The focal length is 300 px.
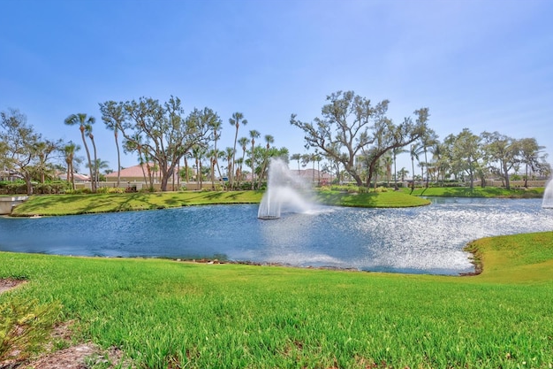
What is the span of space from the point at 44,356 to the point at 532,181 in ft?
316

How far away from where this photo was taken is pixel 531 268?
1140 cm

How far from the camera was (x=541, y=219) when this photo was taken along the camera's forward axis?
2541cm

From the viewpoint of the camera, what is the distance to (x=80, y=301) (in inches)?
200

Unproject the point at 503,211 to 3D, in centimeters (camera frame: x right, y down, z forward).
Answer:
(2420, 283, 3195)

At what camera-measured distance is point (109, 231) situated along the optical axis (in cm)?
2275

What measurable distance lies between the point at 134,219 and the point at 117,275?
75.9 ft

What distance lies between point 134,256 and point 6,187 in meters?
44.1

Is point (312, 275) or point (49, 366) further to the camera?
point (312, 275)

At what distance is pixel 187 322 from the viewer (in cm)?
412

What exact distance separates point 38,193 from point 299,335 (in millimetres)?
53803

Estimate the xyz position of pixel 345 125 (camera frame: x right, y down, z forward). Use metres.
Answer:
(11.61, -9.90, 50.39)

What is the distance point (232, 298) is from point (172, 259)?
10.1 meters

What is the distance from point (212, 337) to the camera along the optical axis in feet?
11.7

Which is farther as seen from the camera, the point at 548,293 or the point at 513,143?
the point at 513,143

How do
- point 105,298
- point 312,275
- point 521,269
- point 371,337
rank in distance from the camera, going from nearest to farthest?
point 371,337 < point 105,298 < point 312,275 < point 521,269

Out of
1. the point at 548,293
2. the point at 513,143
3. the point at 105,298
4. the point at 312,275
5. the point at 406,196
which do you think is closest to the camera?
the point at 105,298

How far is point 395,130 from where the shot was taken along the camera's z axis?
156 feet

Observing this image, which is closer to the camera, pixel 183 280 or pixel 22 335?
pixel 22 335

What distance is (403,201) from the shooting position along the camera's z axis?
136 feet

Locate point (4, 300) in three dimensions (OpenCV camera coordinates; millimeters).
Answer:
(-4546, 1938, 5049)

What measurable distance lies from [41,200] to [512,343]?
152ft

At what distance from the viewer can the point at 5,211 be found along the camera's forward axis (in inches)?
1344
